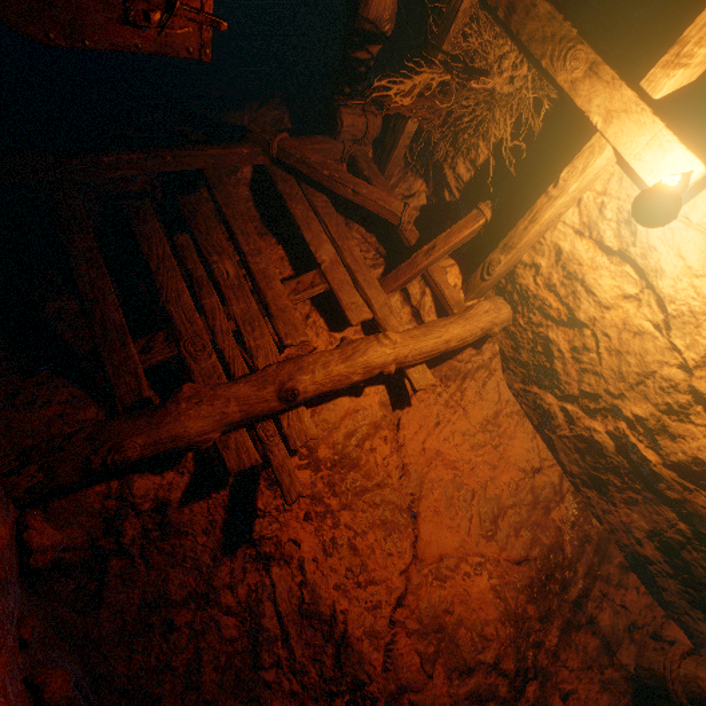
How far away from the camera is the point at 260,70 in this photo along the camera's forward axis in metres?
6.02

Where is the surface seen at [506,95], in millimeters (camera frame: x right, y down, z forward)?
(1385, -2317, 3843)

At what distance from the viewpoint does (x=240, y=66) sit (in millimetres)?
5982

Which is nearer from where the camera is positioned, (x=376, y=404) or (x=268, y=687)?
(x=268, y=687)

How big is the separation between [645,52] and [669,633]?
193 inches

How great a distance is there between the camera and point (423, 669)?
3166 millimetres

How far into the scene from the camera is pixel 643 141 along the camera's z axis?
8.80ft

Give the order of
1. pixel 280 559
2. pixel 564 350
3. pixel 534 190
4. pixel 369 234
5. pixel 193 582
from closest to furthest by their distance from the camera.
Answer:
pixel 193 582
pixel 280 559
pixel 534 190
pixel 564 350
pixel 369 234

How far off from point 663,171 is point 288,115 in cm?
431

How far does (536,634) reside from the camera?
3.63 meters

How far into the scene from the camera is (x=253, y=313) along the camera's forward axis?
12.4 feet

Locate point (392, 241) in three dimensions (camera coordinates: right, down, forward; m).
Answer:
(0.48, -1.34, 5.15)

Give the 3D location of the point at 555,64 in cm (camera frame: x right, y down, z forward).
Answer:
(144, -204, 301)

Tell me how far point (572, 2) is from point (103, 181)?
4531 millimetres

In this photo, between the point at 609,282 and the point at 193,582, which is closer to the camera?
the point at 193,582

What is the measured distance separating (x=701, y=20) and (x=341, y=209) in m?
3.46

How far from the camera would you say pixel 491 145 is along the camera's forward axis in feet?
12.8

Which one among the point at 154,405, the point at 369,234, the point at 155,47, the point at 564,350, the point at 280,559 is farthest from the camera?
the point at 369,234

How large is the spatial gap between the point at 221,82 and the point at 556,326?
524 centimetres

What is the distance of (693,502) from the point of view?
11.3 ft

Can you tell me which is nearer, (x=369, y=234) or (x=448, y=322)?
(x=448, y=322)

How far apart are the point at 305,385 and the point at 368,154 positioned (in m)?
3.20

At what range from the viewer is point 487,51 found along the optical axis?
3854 mm
